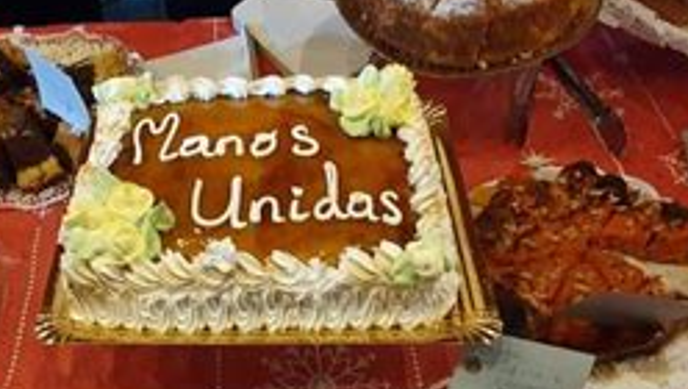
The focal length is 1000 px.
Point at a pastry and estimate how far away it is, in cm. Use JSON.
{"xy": [259, 207], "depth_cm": 70.6}
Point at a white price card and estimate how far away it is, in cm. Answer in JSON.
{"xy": [520, 382], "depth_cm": 68.5}
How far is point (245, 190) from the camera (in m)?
0.72
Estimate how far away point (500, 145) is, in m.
0.91
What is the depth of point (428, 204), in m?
0.71
